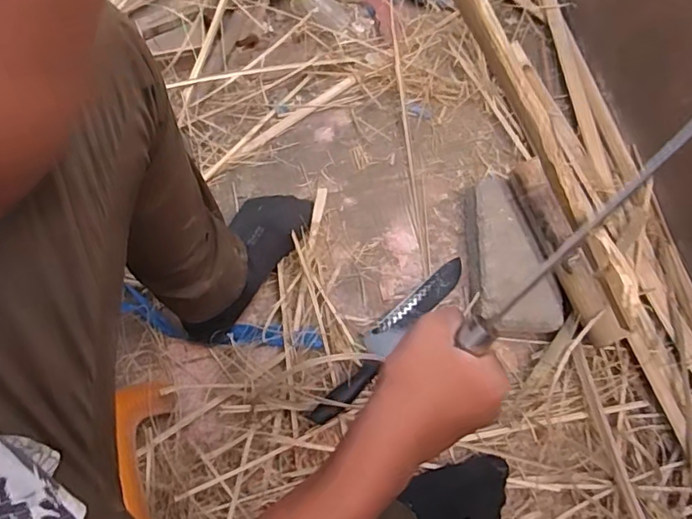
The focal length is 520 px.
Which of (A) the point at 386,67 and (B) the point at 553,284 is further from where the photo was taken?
(A) the point at 386,67

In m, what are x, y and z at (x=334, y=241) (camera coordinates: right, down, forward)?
(-0.018, -0.028, 0.766)

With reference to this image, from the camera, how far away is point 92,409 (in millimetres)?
377

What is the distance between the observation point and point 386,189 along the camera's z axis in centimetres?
79.2

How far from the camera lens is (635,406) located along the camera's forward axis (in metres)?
0.67

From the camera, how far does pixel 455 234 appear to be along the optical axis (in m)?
0.77

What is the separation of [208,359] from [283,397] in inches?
4.68

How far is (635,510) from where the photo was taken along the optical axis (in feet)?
2.01

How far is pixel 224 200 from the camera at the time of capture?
773 millimetres

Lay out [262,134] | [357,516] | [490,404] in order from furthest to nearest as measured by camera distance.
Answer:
[262,134] > [490,404] > [357,516]

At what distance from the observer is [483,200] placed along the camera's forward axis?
732 millimetres

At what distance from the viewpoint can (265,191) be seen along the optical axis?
30.86 inches

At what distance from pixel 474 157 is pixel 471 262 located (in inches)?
6.72

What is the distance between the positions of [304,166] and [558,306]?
408mm

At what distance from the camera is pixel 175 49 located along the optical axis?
79.6 centimetres

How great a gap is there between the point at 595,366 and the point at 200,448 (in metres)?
0.52

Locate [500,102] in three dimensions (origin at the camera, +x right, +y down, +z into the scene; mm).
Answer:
(240, -245, 813)

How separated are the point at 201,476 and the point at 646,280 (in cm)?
61.6

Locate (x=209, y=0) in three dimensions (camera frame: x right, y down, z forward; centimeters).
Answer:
(-21.2, -40.2, 78.6)

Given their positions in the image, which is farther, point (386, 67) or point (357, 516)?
point (386, 67)

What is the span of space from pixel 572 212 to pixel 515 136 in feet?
1.65

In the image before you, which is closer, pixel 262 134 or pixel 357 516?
pixel 357 516

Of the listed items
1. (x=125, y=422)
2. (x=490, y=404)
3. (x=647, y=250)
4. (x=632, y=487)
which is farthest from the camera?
(x=647, y=250)
